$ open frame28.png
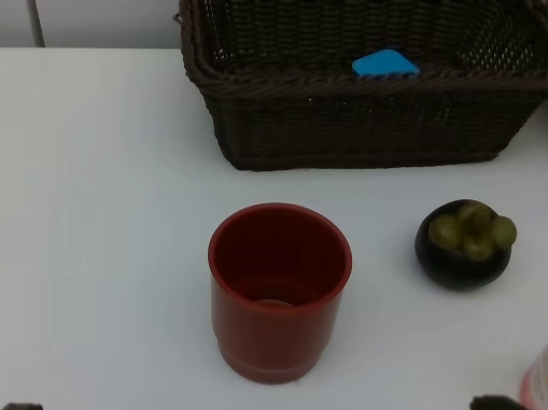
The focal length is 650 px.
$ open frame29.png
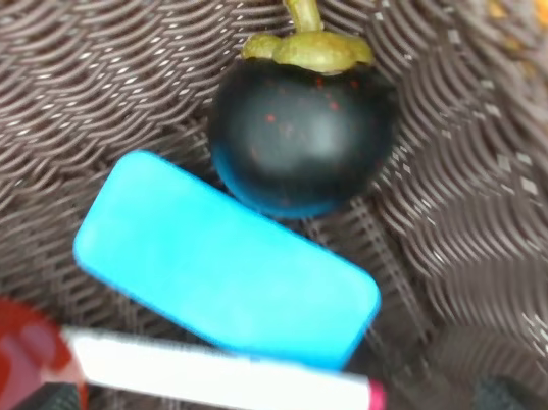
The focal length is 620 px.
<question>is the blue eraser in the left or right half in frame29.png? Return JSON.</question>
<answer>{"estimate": "left"}</answer>
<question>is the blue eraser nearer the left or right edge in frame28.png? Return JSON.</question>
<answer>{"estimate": "right"}</answer>
